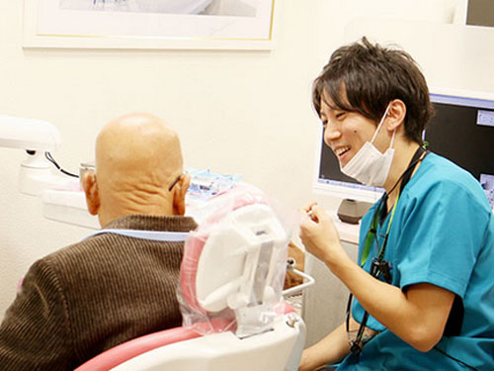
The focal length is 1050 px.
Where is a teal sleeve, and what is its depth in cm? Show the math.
Position in the image: (440, 237)
Endpoints: (427, 282), (454, 183)
Size in pixels = √((454 - 427)² + (282 - 183)²) = 103 px
Physical size ≈ 21.2 cm
Distance from the camera = focal length × physical size / size in pixels = 1050 × 21.2 / 103 = 216.1 cm
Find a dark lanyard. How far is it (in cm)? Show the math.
Position in the image: (371, 235)
Endpoints: (352, 352), (419, 146)
Size in pixels = √((419 - 352)² + (352 - 146)²) = 217 px
Physical size ≈ 47.7 cm
Distance from the camera = focal length × physical size / size in pixels = 1050 × 47.7 / 217 = 230.8 cm
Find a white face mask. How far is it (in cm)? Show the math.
Position in the image: (371, 161)
Endpoints: (361, 182), (390, 103)
Size in pixels = √((390 - 361)² + (182 - 103)²) = 84 px
Physical size ≈ 19.0 cm
Distance from the camera = focal length × physical size / size in pixels = 1050 × 19.0 / 84 = 237.5 cm
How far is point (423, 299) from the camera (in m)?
2.159
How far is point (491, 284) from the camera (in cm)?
222.4
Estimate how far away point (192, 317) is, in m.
1.839
